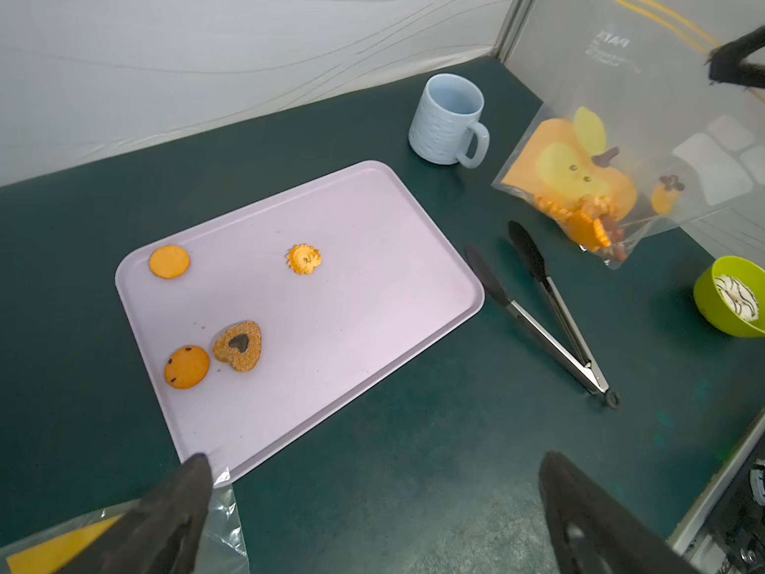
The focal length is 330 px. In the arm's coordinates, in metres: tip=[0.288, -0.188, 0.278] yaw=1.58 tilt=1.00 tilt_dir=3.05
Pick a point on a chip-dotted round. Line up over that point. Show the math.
Chip-dotted round: at (186, 366)
Spot straight below the gripper: (335, 488)
Offset right in the image ≈ -0.159 m
Offset up in the image ≈ 0.103 m
Image right, in the arm's axes = (cos(yaw), sin(yaw)) = (cos(1.58), sin(1.58)) = (-0.009, 1.000)
Image up, in the arm's axes = (-sin(yaw), cos(yaw)) = (-1.000, -0.009)
Move = offset right × image right + offset up × image up = -0.159 × (-0.009, 1.000) + 0.103 × (-1.000, -0.009) = (-0.102, -0.160) m
New position = tip + move = (0.288, -0.188) + (-0.102, -0.160) = (0.186, -0.348) m
Distance to move = √((-0.102)² + (-0.160)²) = 0.190 m
Lined up before moving (within 0.02 m)? 0.190 ≥ 0.02, so no
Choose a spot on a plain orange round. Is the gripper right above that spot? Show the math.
Plain orange round: at (168, 262)
Spot straight below the gripper: (335, 488)
Offset right in the image ≈ -0.208 m
Offset up in the image ≈ 0.217 m
Image right, in the arm's axes = (cos(yaw), sin(yaw)) = (cos(1.58), sin(1.58)) = (-0.009, 1.000)
Image up, in the arm's axes = (-sin(yaw), cos(yaw)) = (-1.000, -0.009)
Move = offset right × image right + offset up × image up = -0.208 × (-0.009, 1.000) + 0.217 × (-1.000, -0.009) = (-0.215, -0.210) m
New position = tip + move = (0.288, -0.188) + (-0.215, -0.210) = (0.073, -0.398) m
Distance to move = √((-0.215)² + (-0.210)²) = 0.301 m
Lined up (within 0.02 m)? 0.301 ≥ 0.02, so no
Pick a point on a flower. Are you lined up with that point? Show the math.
Flower: at (304, 259)
Spot straight below the gripper: (335, 488)
Offset right in the image ≈ -0.053 m
Offset up in the image ≈ 0.235 m
Image right, in the arm's axes = (cos(yaw), sin(yaw)) = (cos(1.58), sin(1.58)) = (-0.009, 1.000)
Image up, in the arm's axes = (-sin(yaw), cos(yaw)) = (-1.000, -0.009)
Move = offset right × image right + offset up × image up = -0.053 × (-0.009, 1.000) + 0.235 × (-1.000, -0.009) = (-0.235, -0.055) m
New position = tip + move = (0.288, -0.188) + (-0.235, -0.055) = (0.053, -0.243) m
Distance to move = √((-0.235)² + (-0.055)²) = 0.241 m
Lined up (within 0.02 m)? 0.241 ≥ 0.02, so no
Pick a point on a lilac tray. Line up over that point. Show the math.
Lilac tray: at (369, 288)
Spot straight below the gripper: (335, 488)
Offset right in the image ≈ 0.031 m
Offset up in the image ≈ 0.206 m
Image right, in the arm's axes = (cos(yaw), sin(yaw)) = (cos(1.58), sin(1.58)) = (-0.009, 1.000)
Image up, in the arm's axes = (-sin(yaw), cos(yaw)) = (-1.000, -0.009)
Move = offset right × image right + offset up × image up = 0.031 × (-0.009, 1.000) + 0.206 × (-1.000, -0.009) = (-0.206, 0.029) m
New position = tip + move = (0.288, -0.188) + (-0.206, 0.029) = (0.082, -0.159) m
Distance to move = √((-0.206)² + 0.029²) = 0.208 m
Lined up before moving (within 0.02 m)? 0.208 ≥ 0.02, so no
